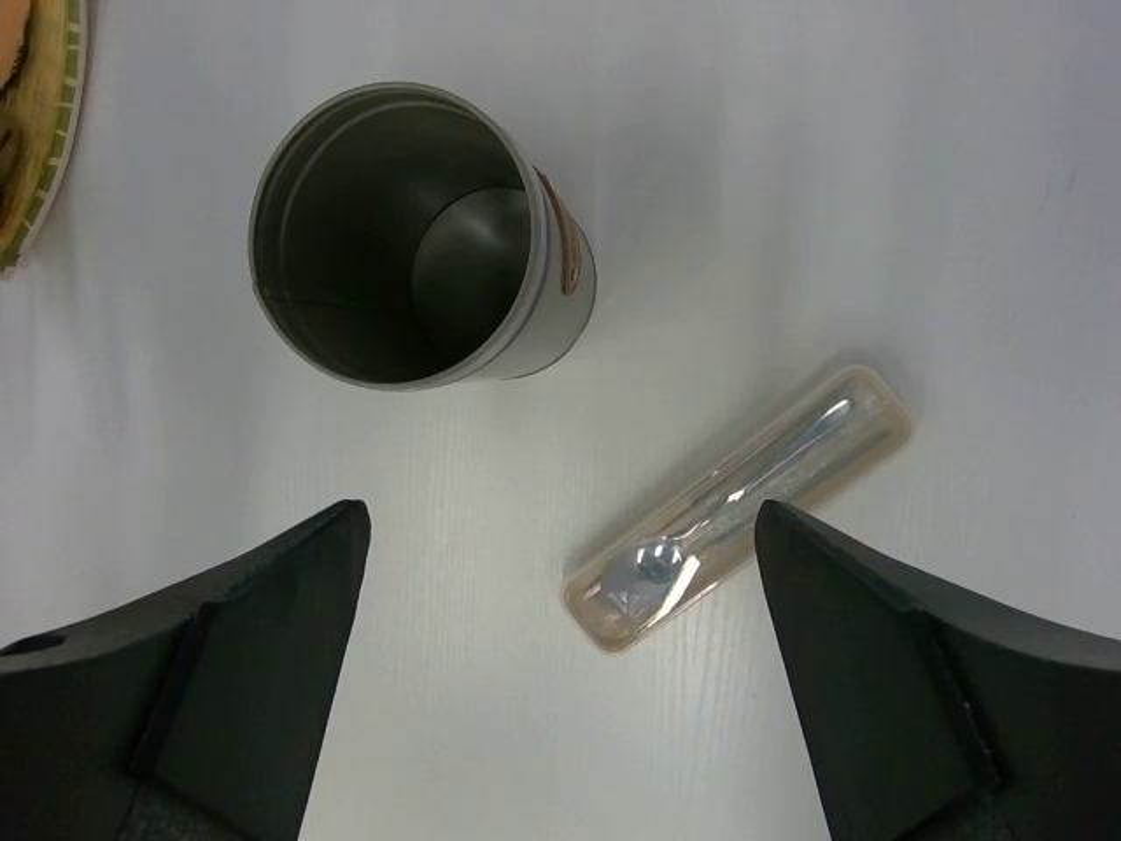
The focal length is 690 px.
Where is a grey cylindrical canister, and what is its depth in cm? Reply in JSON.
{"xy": [423, 261], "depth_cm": 38.7}
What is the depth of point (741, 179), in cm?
35.8
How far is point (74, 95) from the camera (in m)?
0.41
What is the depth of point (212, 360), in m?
0.42
